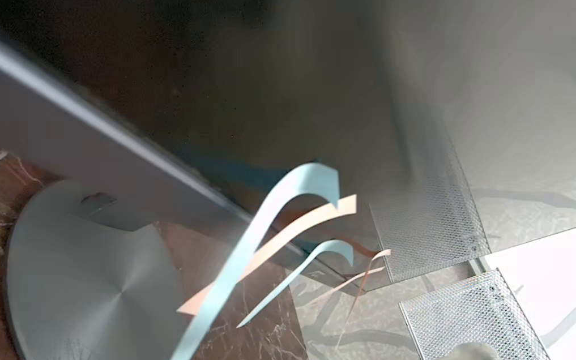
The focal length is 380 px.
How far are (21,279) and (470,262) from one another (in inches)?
30.93

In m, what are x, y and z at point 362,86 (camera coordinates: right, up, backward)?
(0.014, 0.017, -0.080)

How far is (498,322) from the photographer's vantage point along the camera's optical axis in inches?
29.42

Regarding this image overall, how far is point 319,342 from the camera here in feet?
2.804

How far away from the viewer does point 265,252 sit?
0.478 ft

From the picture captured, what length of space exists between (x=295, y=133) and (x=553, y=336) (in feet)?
2.777

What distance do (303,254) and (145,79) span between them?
0.145 metres

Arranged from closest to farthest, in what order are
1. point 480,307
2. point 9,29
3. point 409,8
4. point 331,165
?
point 9,29 < point 409,8 < point 331,165 < point 480,307

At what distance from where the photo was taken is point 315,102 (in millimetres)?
80

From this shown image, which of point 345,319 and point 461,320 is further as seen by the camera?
point 345,319

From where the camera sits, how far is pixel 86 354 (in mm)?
244

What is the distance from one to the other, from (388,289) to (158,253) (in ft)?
2.026

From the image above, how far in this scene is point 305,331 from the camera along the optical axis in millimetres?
876

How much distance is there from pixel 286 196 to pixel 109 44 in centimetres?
6.8

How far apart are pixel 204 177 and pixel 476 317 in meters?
0.819

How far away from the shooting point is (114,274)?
0.991 ft

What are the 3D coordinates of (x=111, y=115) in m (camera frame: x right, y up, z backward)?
(-0.031, 0.010, -0.064)

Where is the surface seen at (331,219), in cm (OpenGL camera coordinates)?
(1.6, -1.6, -15.6)

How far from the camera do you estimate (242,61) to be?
2.52 inches

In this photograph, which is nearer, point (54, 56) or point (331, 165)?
point (54, 56)

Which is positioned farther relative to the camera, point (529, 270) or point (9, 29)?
point (529, 270)

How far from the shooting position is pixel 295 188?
0.112 meters

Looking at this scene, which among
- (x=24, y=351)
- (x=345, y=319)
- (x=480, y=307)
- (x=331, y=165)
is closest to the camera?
(x=331, y=165)
